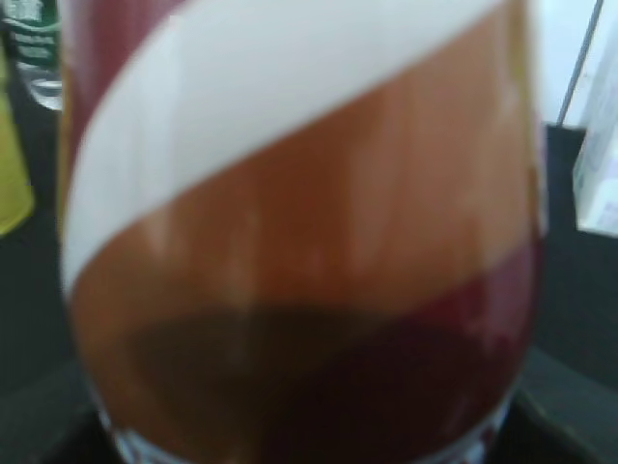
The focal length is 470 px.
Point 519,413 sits seven centimetres from the camera.
